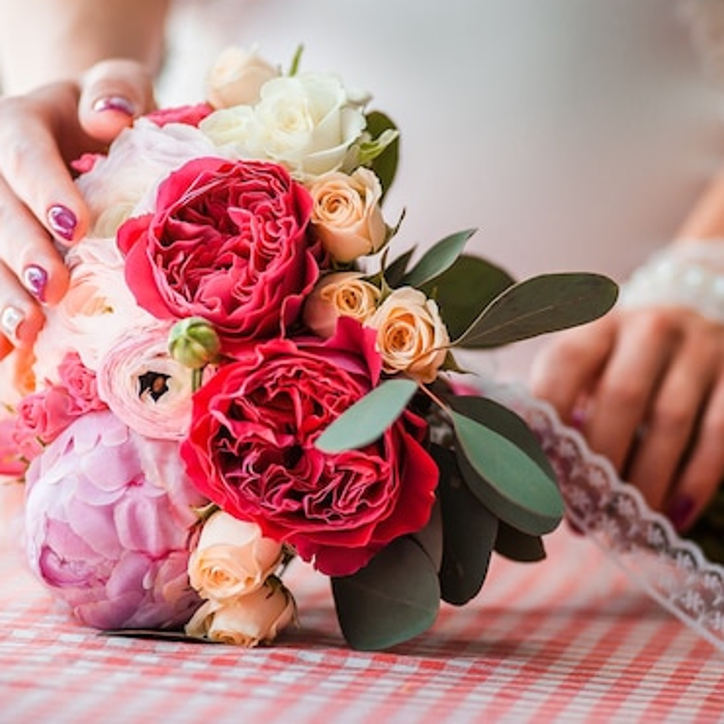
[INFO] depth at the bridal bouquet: 76.8 cm.
